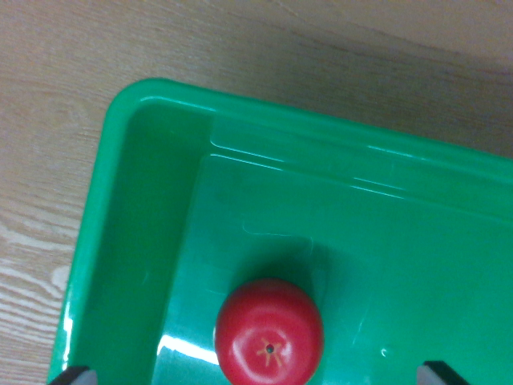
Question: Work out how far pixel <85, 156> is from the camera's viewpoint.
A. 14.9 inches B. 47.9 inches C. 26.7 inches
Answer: A

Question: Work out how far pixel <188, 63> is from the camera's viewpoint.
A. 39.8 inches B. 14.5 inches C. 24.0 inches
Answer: B

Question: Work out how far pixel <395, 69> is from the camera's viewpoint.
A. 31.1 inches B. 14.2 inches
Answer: B

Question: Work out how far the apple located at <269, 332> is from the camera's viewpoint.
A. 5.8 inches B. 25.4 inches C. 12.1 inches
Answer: C

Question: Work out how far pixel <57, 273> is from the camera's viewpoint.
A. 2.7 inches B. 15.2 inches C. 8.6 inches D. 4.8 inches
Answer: B

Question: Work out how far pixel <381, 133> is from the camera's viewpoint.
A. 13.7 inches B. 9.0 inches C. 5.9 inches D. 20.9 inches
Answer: B

